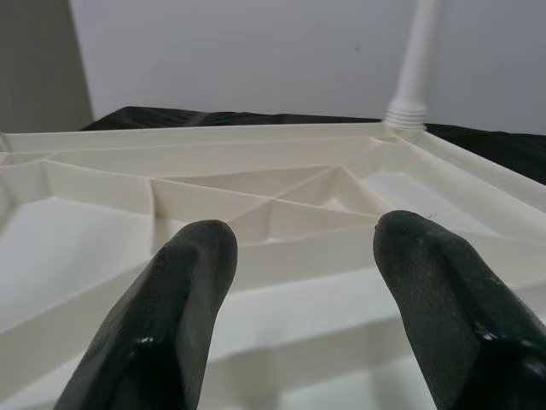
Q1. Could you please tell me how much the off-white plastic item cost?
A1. I'm afraid I can't tell its price from the photo.

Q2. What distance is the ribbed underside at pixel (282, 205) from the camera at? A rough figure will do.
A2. Approximately 24 centimetres.

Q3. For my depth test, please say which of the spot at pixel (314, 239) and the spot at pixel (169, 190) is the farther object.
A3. The spot at pixel (169, 190).

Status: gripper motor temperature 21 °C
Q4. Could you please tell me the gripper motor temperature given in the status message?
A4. The gripper motor temperature is reported as 21 °C.

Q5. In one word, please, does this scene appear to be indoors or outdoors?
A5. Indoors

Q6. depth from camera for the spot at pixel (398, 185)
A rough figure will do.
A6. Approximately 38 centimetres.

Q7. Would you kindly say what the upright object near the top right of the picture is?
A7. It is a white post that looks like a leg, with a ringed base.

